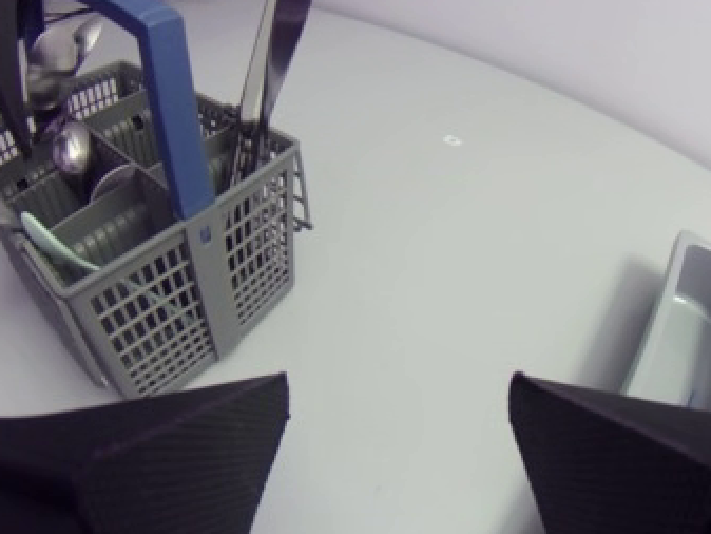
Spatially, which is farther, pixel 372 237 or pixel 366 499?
pixel 372 237

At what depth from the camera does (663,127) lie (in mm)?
571

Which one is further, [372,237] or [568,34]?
[568,34]

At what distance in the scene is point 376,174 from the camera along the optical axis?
1.460 ft

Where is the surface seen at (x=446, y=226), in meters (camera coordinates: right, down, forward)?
(0.076, -0.034, 0.396)

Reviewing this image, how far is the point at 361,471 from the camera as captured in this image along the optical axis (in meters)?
0.249

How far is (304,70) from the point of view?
0.608 m

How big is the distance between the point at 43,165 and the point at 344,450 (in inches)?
10.62

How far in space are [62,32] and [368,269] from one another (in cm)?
27.0

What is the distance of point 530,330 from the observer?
12.76 inches

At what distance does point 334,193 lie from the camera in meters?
0.419

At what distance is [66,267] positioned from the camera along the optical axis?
207mm

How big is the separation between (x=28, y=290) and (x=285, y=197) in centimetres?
22.1

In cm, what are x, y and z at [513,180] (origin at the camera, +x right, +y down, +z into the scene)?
(15.7, -8.7, 45.4)

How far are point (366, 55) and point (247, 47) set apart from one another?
182 millimetres

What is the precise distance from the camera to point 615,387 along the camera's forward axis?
28.9 centimetres

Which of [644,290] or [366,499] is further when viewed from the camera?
[644,290]
